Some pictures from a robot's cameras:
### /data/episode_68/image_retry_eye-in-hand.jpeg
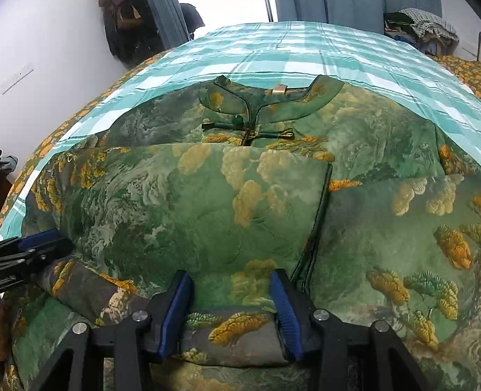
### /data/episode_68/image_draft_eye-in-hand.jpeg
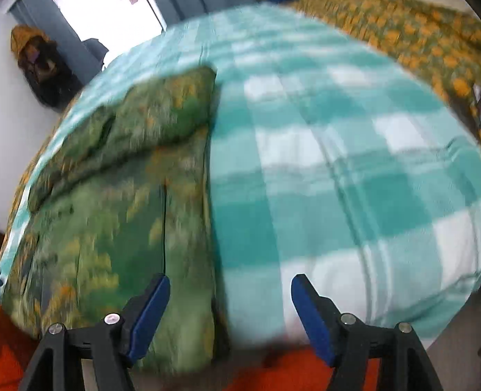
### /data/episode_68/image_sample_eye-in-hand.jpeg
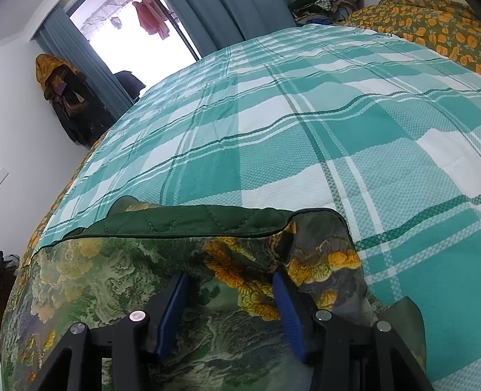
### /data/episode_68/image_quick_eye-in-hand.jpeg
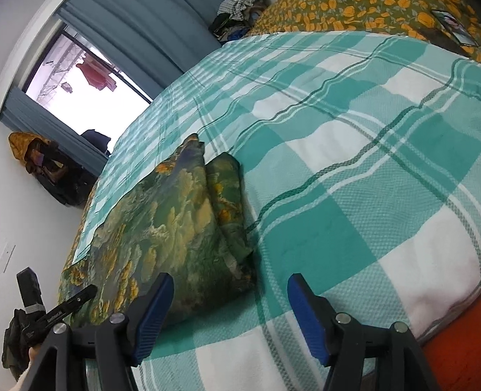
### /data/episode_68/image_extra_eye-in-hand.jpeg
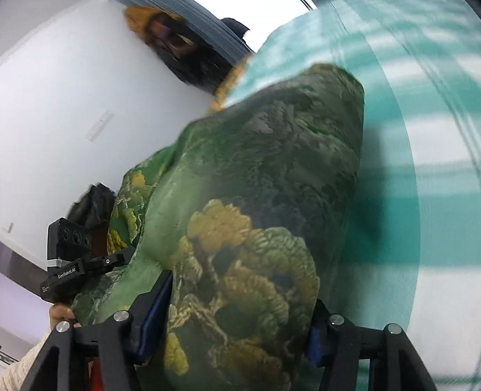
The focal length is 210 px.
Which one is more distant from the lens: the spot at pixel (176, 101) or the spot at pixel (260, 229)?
The spot at pixel (176, 101)

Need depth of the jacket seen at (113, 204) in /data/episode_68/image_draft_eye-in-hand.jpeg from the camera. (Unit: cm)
About 24.2 cm

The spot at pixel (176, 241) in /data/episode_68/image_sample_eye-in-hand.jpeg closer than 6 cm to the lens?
No

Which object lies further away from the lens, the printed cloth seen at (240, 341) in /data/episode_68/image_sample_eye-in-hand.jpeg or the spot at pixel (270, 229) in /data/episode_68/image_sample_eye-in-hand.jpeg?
The spot at pixel (270, 229) in /data/episode_68/image_sample_eye-in-hand.jpeg

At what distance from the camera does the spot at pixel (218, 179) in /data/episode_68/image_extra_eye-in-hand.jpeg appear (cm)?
About 10.0 cm

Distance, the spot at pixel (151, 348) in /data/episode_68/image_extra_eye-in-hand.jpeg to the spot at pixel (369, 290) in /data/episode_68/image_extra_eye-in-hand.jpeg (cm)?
About 16.3 cm

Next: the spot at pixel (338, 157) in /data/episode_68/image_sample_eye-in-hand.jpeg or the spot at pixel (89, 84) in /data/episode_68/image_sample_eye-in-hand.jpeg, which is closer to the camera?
The spot at pixel (338, 157) in /data/episode_68/image_sample_eye-in-hand.jpeg

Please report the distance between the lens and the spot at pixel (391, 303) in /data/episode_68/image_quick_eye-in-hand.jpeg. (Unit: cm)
About 8.5 cm

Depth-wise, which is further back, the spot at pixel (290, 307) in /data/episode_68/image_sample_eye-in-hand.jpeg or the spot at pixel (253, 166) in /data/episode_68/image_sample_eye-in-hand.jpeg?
The spot at pixel (253, 166) in /data/episode_68/image_sample_eye-in-hand.jpeg

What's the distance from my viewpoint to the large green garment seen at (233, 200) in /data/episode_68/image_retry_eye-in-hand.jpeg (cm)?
About 11.3 cm

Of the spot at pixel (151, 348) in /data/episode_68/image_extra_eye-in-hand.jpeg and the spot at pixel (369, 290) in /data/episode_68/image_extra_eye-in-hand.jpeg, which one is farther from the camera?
The spot at pixel (369, 290) in /data/episode_68/image_extra_eye-in-hand.jpeg

